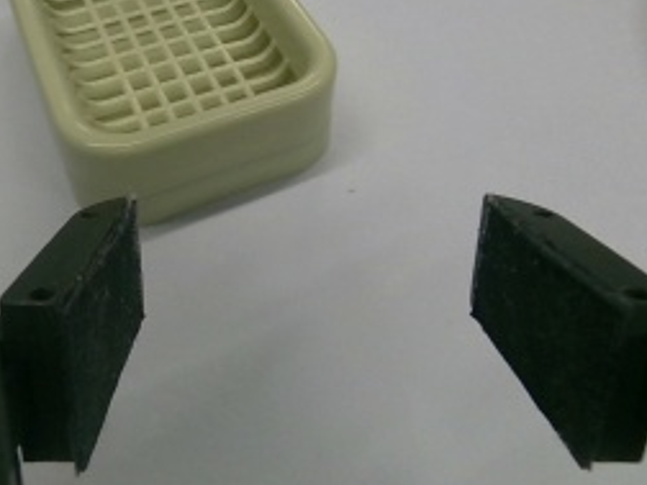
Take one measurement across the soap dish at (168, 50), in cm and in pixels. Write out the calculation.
True size ≈ 8.3 cm
Edge pixels: (42, 90), (297, 2)
Size in pixels = √((297 − 42)² + (90 − 2)²) = 270 px
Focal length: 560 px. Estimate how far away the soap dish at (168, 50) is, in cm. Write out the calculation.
Distance = focal length × true size ÷ size in pixels = 560 × 8.3 ÷ 270 = 17.2 cm
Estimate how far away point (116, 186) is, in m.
0.154
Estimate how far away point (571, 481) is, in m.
0.128
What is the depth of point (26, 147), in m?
0.183
